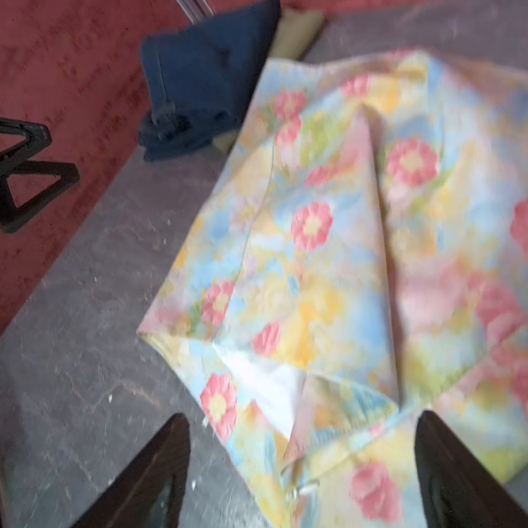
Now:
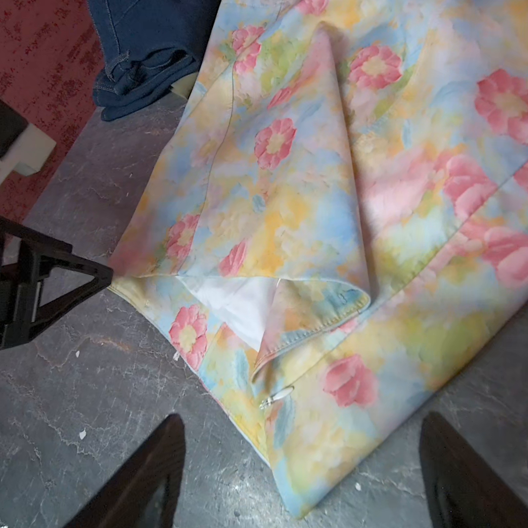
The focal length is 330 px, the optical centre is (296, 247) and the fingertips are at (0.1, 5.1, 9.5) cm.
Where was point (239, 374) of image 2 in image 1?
[267, 457]
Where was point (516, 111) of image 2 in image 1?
out of view
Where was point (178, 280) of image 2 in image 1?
[212, 347]
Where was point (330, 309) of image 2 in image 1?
[358, 410]
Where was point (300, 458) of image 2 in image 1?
out of view
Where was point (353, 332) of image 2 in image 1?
[379, 437]
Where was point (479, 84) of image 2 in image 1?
[515, 208]
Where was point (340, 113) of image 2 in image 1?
[377, 208]
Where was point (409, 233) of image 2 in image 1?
[439, 345]
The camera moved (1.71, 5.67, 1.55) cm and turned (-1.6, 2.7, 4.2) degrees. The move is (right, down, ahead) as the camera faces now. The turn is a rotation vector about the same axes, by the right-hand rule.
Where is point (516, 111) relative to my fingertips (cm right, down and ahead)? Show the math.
Match in image 1: out of view, so can't triangulate
Estimated depth ≈ 20.4 cm
Right of the camera ≈ 13.6 cm
Down from the camera ≈ -7.8 cm
Offset = (right, down, depth) - fingertips = (13.6, -7.8, 20.4) - (0.1, 5.1, 9.5) = (13.5, -12.9, 10.9) cm
Would closing now pinch that exact spot? no
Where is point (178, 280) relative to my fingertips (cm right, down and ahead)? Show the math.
Match in image 1: (212, 347)
Lens distortion: small, but non-square pixels can throw off triangulation
Estimated depth ≈ 29.5 cm
Right of the camera ≈ -10.6 cm
Down from the camera ≈ 2.8 cm
Offset = (right, down, depth) - fingertips = (-10.6, 2.8, 29.5) - (0.1, 5.1, 9.5) = (-10.7, -2.3, 20.0) cm
Would closing now pinch that exact spot? no
